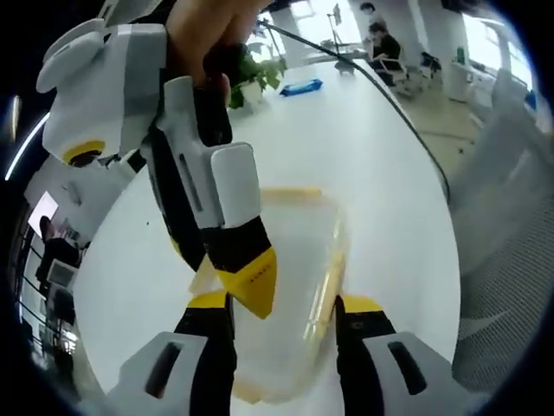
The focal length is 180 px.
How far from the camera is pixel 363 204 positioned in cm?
22.7

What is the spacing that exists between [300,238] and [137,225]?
459mm

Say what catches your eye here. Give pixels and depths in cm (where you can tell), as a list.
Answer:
- yellow latch (327, 281)
- white table (364, 147): 30.0 cm
- plant (254, 73): 54.5 cm
- container (295, 286): 18.7 cm
- mesh chair (511, 226)

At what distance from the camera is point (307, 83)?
64.1 cm

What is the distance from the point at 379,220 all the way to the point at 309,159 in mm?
171

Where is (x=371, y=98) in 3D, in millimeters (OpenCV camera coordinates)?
(277, -341, 448)

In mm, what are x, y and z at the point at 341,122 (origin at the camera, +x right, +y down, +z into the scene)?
(138, -200, 383)

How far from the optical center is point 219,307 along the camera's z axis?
85 millimetres

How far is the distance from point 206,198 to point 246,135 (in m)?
0.479

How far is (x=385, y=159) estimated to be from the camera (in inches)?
10.46

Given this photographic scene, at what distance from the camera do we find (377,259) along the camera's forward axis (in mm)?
176

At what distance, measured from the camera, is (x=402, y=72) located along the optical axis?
1830 mm

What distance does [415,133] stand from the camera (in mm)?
287

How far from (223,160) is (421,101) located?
3.367 meters

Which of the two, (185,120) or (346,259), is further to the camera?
(346,259)

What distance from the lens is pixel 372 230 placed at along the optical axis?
19.9 cm

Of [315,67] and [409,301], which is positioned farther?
[315,67]

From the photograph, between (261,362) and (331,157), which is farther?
(331,157)
